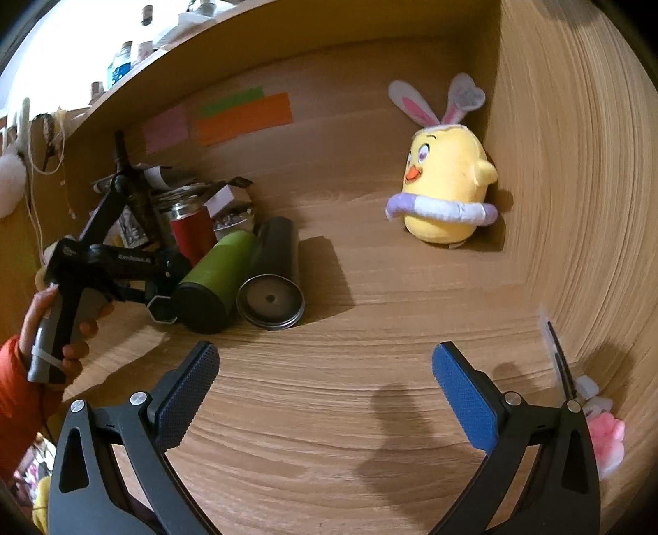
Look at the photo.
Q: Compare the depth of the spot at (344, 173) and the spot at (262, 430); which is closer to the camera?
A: the spot at (262, 430)
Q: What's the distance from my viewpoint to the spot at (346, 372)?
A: roughly 18.9 cm
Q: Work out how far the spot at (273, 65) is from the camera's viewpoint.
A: roughly 34.8 cm
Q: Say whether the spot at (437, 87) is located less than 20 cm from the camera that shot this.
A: no
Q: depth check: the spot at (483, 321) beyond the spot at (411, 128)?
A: no
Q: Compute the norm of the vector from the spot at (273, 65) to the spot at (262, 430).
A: roughly 53.9 cm
